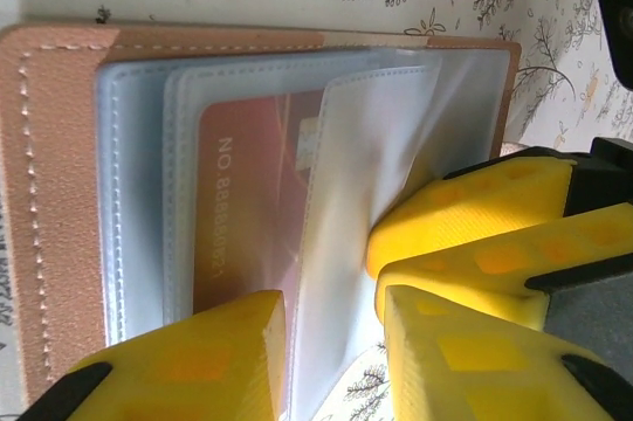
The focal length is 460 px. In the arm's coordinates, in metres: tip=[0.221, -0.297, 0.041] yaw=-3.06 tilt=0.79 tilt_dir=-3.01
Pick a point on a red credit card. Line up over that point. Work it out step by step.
Red credit card: pixel (256, 143)
Going straight down, the gripper lands at: (277, 269)
Error right in the image ~ -0.004 m
Error up in the image ~ 0.033 m
Image right, in the arm's axes = (cos(yaw), sin(yaw)) = (cos(-3.06), sin(-3.06)) = (-0.997, -0.082)
Image up, in the arm's axes = (-sin(yaw), cos(yaw)) = (0.082, -0.997)
Move = error right * image right + error up * image up = -0.004 * (-0.997, -0.082) + 0.033 * (0.082, -0.997) = (0.007, -0.033) m
Goal = tip + move = (0.221, -0.297) + (0.007, -0.033) = (0.228, -0.330) m
Length of the move = sqrt(0.007**2 + (-0.033)**2) = 0.034 m
Lined up already (within 0.02 m)? 0.034 >= 0.02, so no
